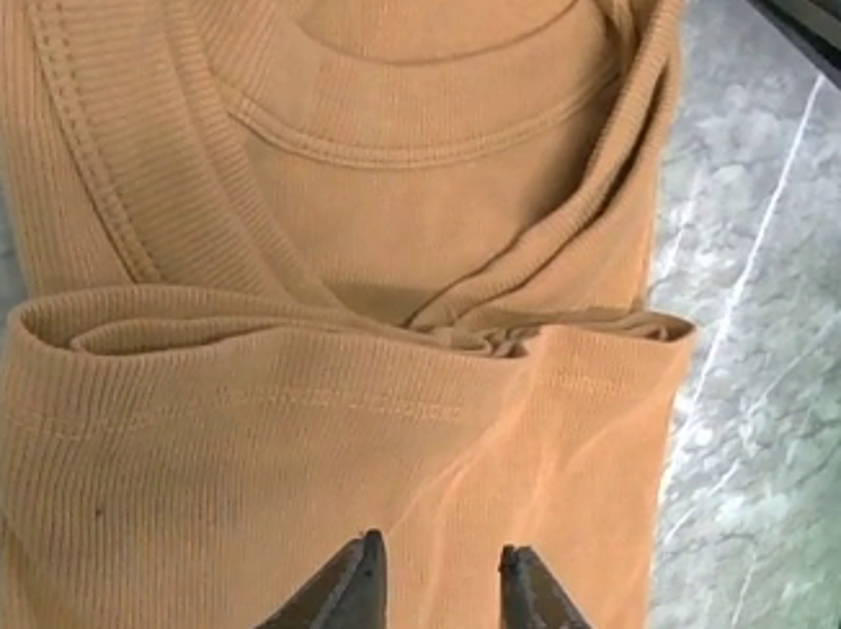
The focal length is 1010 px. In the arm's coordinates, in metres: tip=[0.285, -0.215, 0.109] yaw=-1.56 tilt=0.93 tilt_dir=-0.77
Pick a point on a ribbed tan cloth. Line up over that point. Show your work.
Ribbed tan cloth: at (334, 83)
Where the gripper would land: (200, 458)
Gap right in the image ≈ 0.045 m
Gap up in the image ≈ 0.075 m
Image right, in the arm's axes = (cos(yaw), sin(yaw)) = (cos(-1.56), sin(-1.56)) = (0.011, -1.000)
Image up, in the arm's axes = (-sin(yaw), cos(yaw)) = (1.000, 0.011)
Move = gap right × image right + gap up × image up = 0.045 × (0.011, -1.000) + 0.075 × (1.000, 0.011) = (0.075, -0.044) m
Goal = tip + move = (0.285, -0.215) + (0.075, -0.044) = (0.360, -0.259) m
Distance to move = √(0.075² + (-0.044)²) = 0.087 m
Lined up already (within 0.02 m)? 0.087 ≥ 0.02, so no
